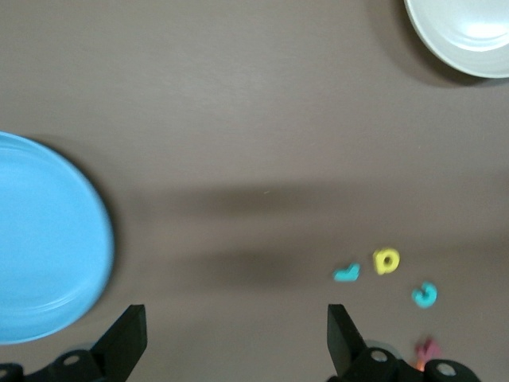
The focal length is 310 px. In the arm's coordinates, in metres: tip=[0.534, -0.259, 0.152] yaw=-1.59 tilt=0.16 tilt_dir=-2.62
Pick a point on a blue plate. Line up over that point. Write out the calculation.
Blue plate: pixel (56, 226)
Where the gripper would land: (234, 221)
Gap right in the image ≈ -0.171 m
Gap up in the image ≈ 0.005 m
Image right, in the arm's axes = (cos(yaw), sin(yaw)) = (cos(-1.59), sin(-1.59)) = (-0.019, -1.000)
Image up, in the arm's axes = (-sin(yaw), cos(yaw)) = (1.000, -0.019)
Move = gap right × image right + gap up × image up = -0.171 × (-0.019, -1.000) + 0.005 × (1.000, -0.019) = (0.008, 0.171) m
Goal = tip + move = (0.534, -0.259) + (0.008, 0.171) = (0.542, -0.088) m
Length of the move = √(0.008² + 0.171²) = 0.171 m
Lined up already (within 0.02 m)? 0.171 ≥ 0.02, so no
